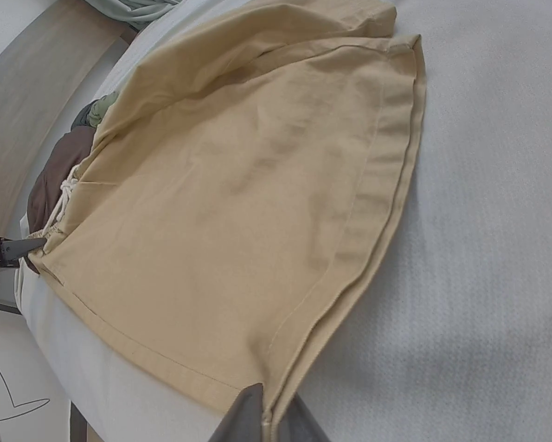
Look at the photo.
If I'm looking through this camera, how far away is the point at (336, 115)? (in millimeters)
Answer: 146 millimeters.
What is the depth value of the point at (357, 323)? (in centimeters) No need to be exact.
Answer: 10 centimeters.
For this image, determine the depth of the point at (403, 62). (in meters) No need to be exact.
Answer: 0.14 meters.
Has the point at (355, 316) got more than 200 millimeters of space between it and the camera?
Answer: No.
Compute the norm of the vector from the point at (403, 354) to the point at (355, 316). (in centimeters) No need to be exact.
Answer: 3 centimeters.
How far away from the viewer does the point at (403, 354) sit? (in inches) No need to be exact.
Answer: 3 inches.
